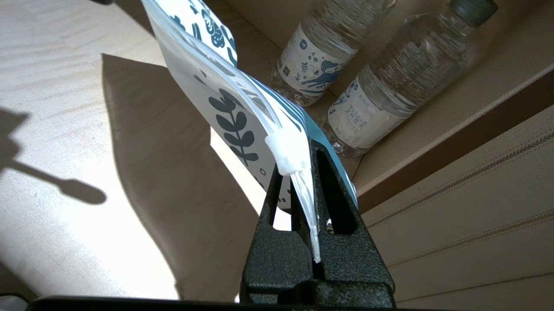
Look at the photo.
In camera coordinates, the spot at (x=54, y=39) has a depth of 0.25 meters.
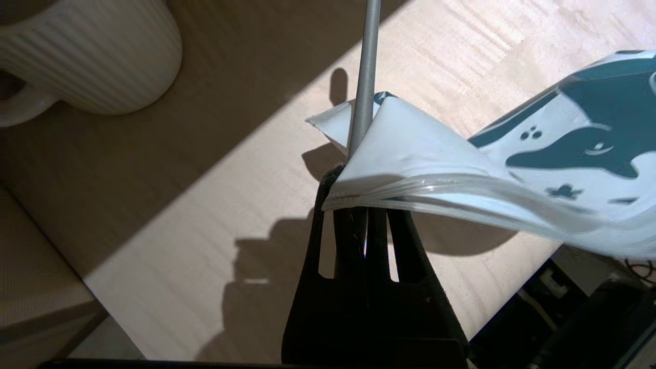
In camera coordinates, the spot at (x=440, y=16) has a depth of 0.24 meters.
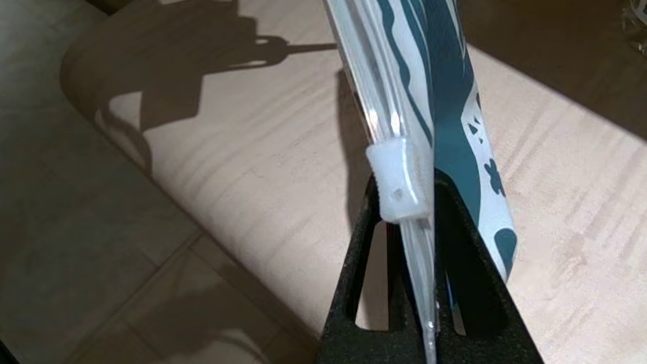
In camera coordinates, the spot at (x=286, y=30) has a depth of 0.40 meters.
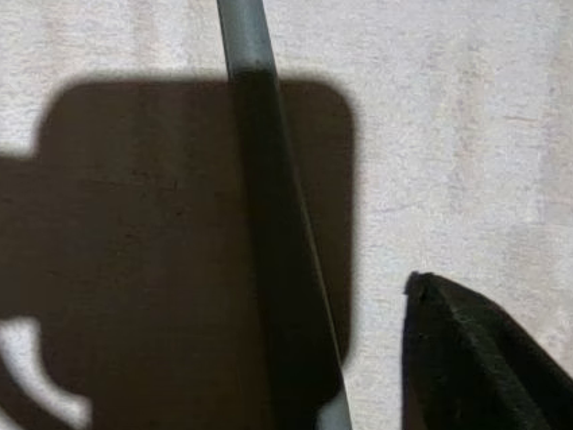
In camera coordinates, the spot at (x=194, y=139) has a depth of 0.13 meters.
